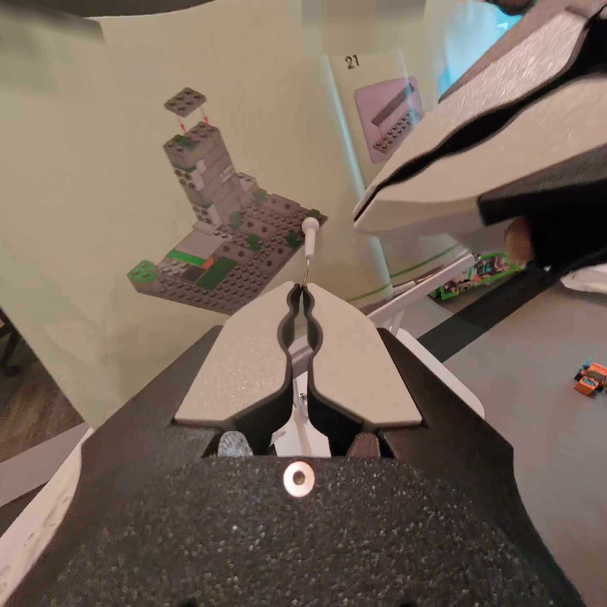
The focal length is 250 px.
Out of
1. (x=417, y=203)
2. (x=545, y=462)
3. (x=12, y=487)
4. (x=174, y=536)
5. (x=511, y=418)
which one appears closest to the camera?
(x=174, y=536)

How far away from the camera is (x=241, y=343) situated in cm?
8.6

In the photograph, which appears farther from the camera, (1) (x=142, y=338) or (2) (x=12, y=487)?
(2) (x=12, y=487)

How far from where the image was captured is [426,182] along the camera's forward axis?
0.098m

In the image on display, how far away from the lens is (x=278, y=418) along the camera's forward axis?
72 mm

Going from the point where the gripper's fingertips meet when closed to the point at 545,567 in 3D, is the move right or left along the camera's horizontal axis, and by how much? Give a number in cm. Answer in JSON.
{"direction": "right", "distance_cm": 4.2}

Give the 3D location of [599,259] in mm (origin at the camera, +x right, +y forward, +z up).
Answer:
(98, 84, 14)

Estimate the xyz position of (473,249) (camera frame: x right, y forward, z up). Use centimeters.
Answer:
(8.3, 12.4, 2.6)

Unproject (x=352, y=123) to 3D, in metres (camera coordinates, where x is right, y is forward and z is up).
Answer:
(0.031, 0.162, 0.115)

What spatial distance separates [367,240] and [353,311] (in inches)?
3.58

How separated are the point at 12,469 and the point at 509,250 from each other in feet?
1.741

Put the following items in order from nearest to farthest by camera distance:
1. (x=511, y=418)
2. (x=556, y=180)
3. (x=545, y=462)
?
1. (x=556, y=180)
2. (x=545, y=462)
3. (x=511, y=418)

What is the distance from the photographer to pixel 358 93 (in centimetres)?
16.0

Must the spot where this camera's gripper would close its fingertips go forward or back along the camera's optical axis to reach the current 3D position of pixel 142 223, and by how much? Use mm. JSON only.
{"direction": "back", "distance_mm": 20}

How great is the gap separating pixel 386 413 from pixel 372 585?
0.033 m

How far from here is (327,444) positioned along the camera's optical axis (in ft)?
0.899

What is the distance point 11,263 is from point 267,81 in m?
0.149

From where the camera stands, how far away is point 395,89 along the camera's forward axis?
0.167m

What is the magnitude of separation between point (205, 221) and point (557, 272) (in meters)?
0.153

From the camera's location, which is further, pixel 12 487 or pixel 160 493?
pixel 12 487

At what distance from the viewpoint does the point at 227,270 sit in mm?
144

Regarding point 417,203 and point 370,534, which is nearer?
point 370,534

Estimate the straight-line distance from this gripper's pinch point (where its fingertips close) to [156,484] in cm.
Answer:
10.8

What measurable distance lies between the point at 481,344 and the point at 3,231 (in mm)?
444

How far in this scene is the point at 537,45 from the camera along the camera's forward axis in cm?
8.8

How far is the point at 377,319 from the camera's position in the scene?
0.176 metres

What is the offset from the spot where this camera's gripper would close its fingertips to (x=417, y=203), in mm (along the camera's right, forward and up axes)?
(45, -46, 29)
